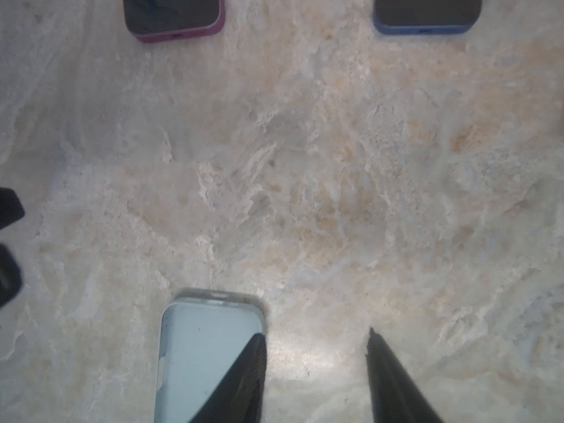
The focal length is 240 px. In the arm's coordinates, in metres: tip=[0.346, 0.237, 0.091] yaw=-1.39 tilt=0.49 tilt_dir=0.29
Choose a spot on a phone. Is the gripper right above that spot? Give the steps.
Phone: at (156, 19)
Where the gripper would land: (319, 288)
Error right in the image: about -0.115 m
Error up in the image: about 0.181 m
Image right, in the arm's axes = (cos(yaw), sin(yaw)) = (cos(-1.39), sin(-1.39)) = (0.180, -0.984)
Image up, in the arm's axes = (-sin(yaw), cos(yaw)) = (0.984, 0.180)
Move = error right * image right + error up * image up = -0.115 * (0.180, -0.984) + 0.181 * (0.984, 0.180) = (0.157, 0.146) m
Goal = tip + move = (0.346, 0.237) + (0.157, 0.146) = (0.503, 0.383) m
Distance to move = sqrt(0.157^2 + 0.146^2) = 0.214 m
Lined up (within 0.02 m)? 0.214 >= 0.02, so no
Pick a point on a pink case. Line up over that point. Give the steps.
Pink case: at (213, 28)
Where the gripper would land: (319, 288)
Error right in the image: about -0.076 m
Error up in the image: about 0.175 m
Image right, in the arm's axes = (cos(yaw), sin(yaw)) = (cos(-1.39), sin(-1.39)) = (0.180, -0.984)
Image up, in the arm's axes = (-sin(yaw), cos(yaw)) = (0.984, 0.180)
Move = error right * image right + error up * image up = -0.076 * (0.180, -0.984) + 0.175 * (0.984, 0.180) = (0.159, 0.106) m
Goal = tip + move = (0.346, 0.237) + (0.159, 0.106) = (0.505, 0.343) m
Distance to move = sqrt(0.159^2 + 0.106^2) = 0.191 m
Lined up to begin with (within 0.02 m)? 0.191 >= 0.02, so no
